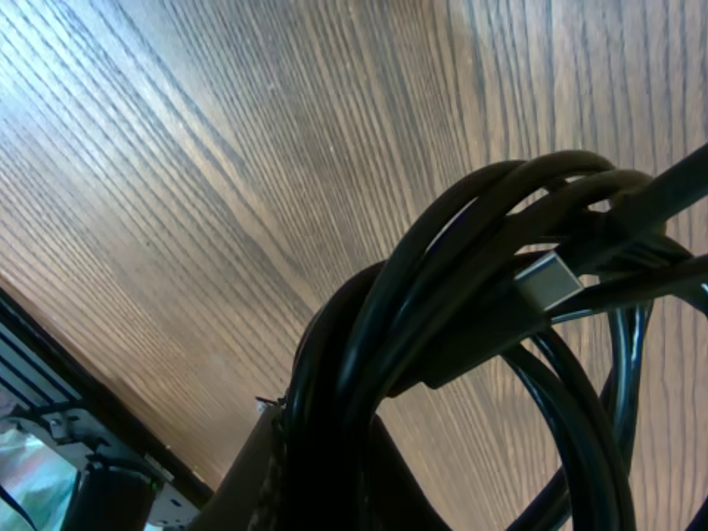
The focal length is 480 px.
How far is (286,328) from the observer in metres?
0.331

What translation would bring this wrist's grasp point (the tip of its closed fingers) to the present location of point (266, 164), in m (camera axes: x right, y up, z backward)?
(-0.041, 0.087, -0.158)

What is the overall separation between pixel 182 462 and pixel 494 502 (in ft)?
1.008

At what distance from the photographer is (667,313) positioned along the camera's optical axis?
0.312m

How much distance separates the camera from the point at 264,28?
0.211 metres

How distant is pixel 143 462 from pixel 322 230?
0.273m

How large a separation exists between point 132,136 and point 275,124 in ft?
0.251

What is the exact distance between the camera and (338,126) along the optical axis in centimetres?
23.9

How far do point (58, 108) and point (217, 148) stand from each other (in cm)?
8.2

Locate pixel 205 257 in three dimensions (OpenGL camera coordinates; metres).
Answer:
(-0.092, 0.005, -0.293)

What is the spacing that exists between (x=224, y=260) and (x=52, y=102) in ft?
0.405

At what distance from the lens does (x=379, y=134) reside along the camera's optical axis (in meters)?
0.242

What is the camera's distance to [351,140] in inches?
9.59

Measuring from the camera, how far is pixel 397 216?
27.1 centimetres

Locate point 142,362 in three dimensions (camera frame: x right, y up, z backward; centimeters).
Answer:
(-16.3, -7.4, -35.9)

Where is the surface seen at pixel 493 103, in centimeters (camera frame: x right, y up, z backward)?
(6.6, 7.7, -23.0)

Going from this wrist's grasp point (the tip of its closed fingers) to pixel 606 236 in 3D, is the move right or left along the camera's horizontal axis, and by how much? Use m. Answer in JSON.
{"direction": "right", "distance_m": 0.048}

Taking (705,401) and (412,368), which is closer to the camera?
(412,368)

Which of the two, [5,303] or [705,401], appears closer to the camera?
[5,303]

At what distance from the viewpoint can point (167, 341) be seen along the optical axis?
0.344 meters

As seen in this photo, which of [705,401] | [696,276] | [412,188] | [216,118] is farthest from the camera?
[705,401]

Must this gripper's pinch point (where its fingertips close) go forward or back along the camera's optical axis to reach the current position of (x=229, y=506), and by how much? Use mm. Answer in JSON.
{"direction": "back", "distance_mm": 37}

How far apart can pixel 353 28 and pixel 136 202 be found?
0.154 metres

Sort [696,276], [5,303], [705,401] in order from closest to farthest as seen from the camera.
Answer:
[696,276], [5,303], [705,401]

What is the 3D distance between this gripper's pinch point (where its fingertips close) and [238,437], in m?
0.360

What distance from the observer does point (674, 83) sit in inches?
8.76

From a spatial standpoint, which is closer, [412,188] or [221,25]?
[221,25]
